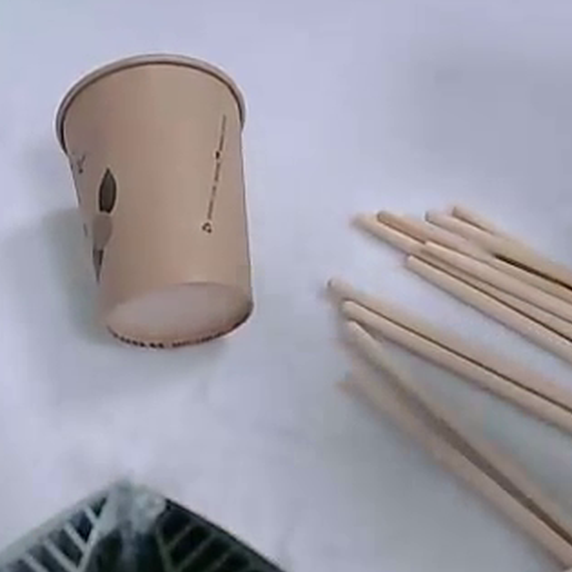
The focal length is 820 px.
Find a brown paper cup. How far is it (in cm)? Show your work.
Position in the image: (147, 126)
Endpoints: (148, 56), (159, 345)
Apparent size = sqrt((159 - 148)^2 + (345 - 56)^2) = 289 px
Physical size ≈ 9.9 cm
Distance from the camera = focal length * physical size / apparent size = 820 * 9.9 / 289 = 28.1 cm
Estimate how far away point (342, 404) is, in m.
0.284
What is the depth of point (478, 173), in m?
0.322
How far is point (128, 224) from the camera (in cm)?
26.3
